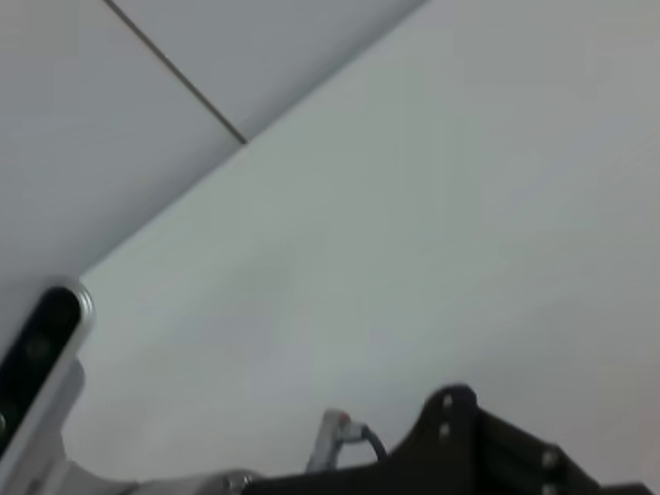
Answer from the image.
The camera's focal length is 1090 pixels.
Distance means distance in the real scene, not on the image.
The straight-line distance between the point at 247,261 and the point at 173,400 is 10 cm.
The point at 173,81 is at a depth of 71 cm.
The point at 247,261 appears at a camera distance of 66 cm.
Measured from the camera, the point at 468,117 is 63 cm away.
